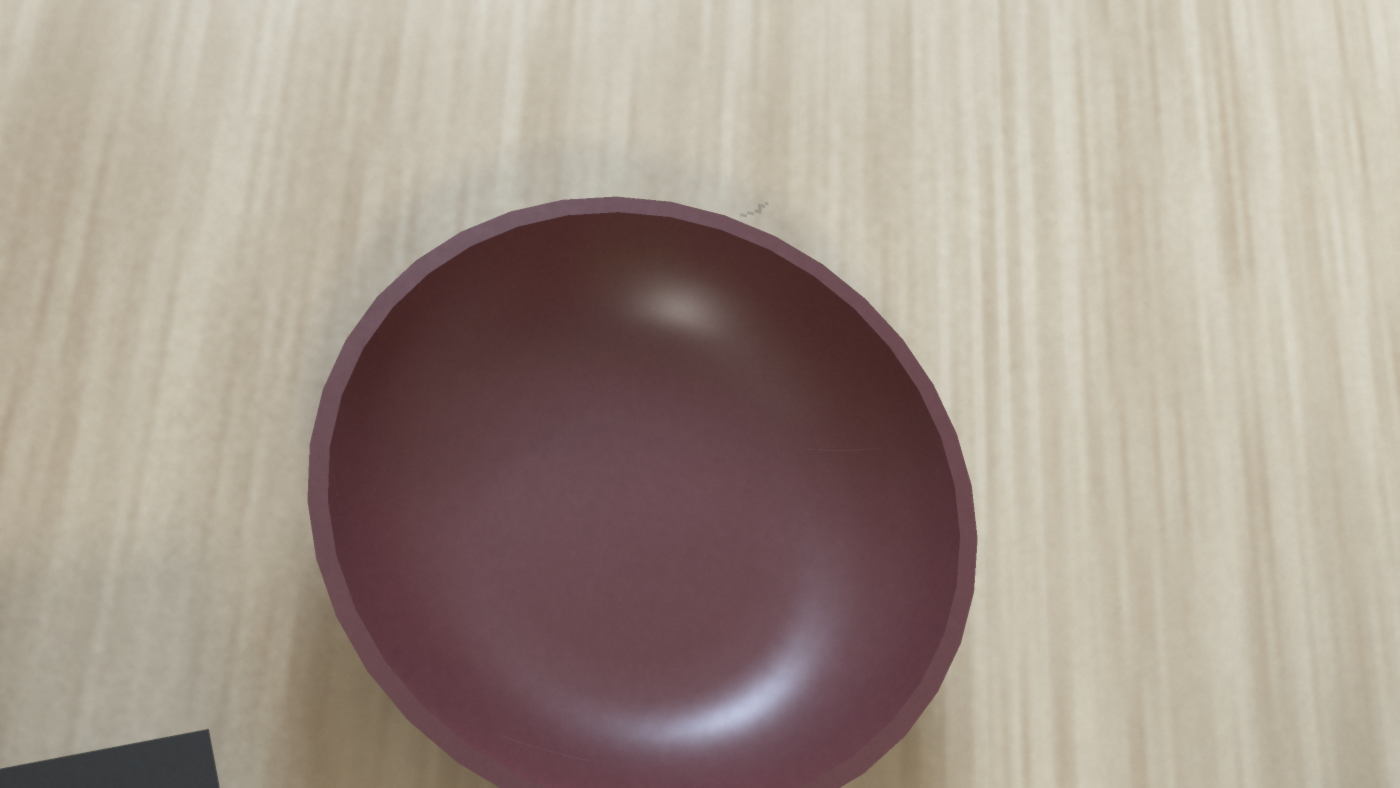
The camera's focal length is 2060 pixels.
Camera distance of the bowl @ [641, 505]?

0.339 m

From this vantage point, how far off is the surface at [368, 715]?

0.317 m

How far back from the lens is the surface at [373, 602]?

0.308 m

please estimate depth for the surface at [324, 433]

0.311 m

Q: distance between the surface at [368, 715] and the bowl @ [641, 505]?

0.057 m

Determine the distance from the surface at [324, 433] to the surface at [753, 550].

0.075 m

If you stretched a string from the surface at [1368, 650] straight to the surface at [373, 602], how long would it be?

0.179 m

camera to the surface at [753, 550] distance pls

0.341 m

